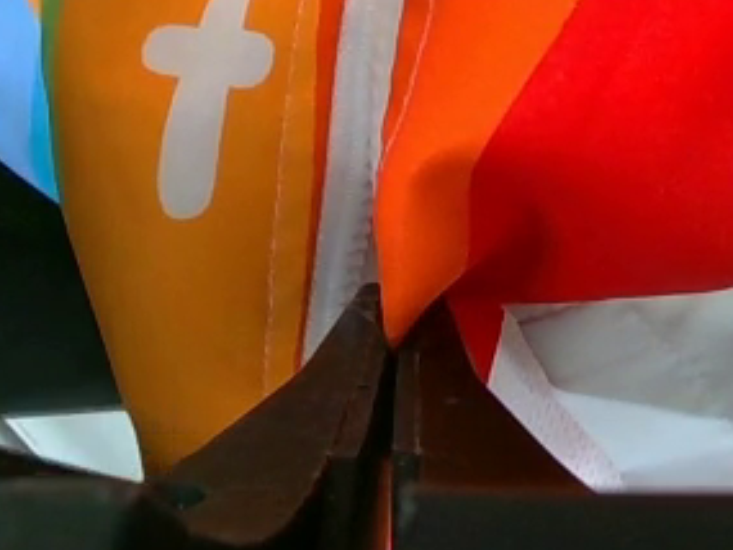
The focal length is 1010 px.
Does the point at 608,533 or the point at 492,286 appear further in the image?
the point at 492,286

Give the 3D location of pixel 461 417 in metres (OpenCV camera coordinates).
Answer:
(0.009, 0.013, 0.096)

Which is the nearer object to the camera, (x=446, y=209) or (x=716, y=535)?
(x=716, y=535)

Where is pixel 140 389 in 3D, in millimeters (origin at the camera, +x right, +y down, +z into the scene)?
(-36, 18, 166)

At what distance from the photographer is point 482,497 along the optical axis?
3.5 cm

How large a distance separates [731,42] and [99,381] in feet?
0.424

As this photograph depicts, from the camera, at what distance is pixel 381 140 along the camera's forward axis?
0.138m

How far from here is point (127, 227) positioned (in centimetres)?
15.4

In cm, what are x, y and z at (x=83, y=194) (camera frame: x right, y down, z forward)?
(-4.2, -1.2, 15.5)

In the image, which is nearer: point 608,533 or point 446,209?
point 608,533

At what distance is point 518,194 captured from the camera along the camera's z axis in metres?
0.128

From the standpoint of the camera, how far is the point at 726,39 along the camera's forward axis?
0.375 ft

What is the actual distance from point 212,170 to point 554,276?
5.1 cm

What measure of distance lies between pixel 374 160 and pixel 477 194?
0.059 feet

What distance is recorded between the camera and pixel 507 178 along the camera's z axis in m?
0.127

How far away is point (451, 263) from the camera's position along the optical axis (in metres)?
0.131

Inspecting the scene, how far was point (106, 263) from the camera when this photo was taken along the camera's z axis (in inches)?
6.20

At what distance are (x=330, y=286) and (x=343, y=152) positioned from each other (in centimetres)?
2.0

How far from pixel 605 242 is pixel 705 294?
20 millimetres

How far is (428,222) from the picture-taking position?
0.426 feet

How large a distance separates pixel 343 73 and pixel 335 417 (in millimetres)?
60
